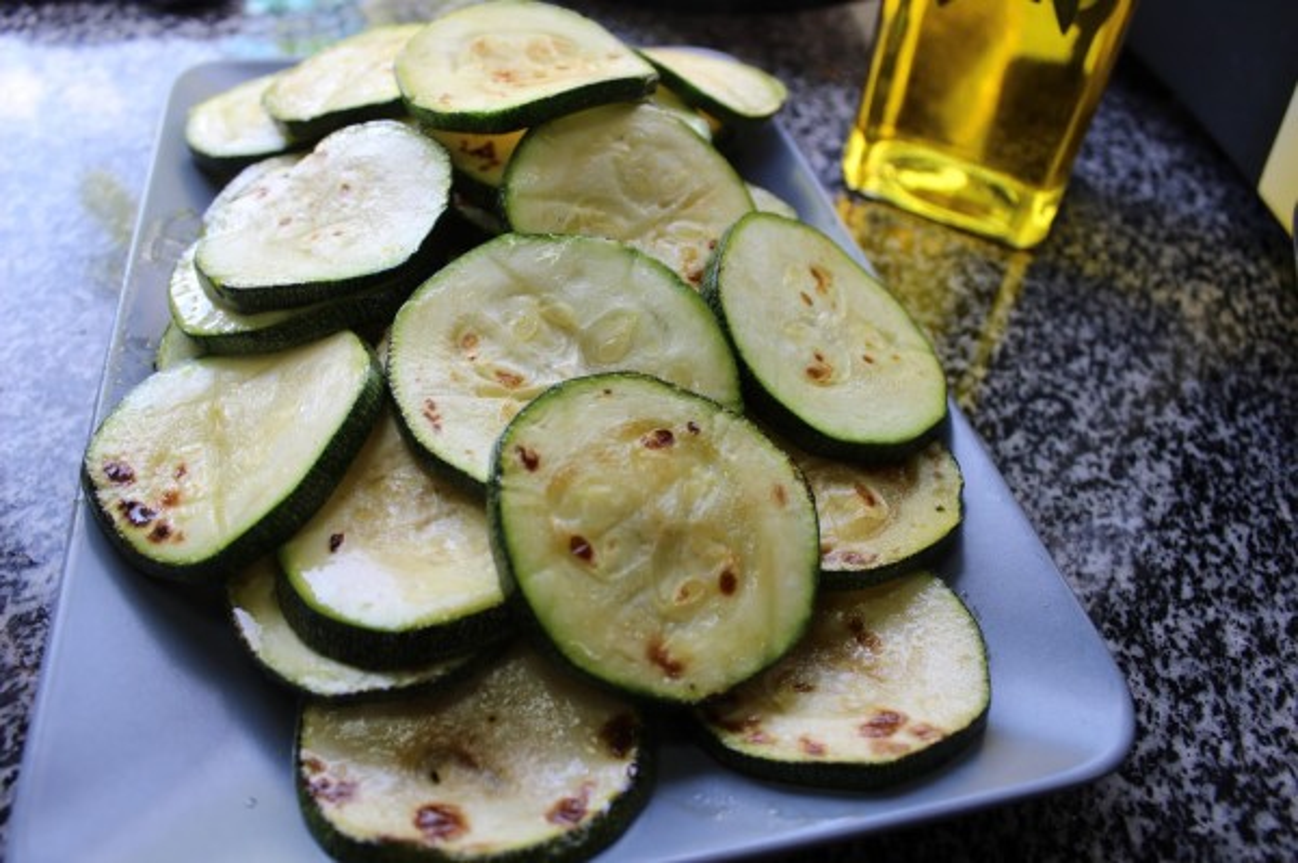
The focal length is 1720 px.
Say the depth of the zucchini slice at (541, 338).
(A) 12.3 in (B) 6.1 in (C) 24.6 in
A
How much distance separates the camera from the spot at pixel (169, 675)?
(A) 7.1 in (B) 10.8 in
B
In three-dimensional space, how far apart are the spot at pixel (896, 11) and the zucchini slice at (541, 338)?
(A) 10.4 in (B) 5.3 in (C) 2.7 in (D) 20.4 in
B
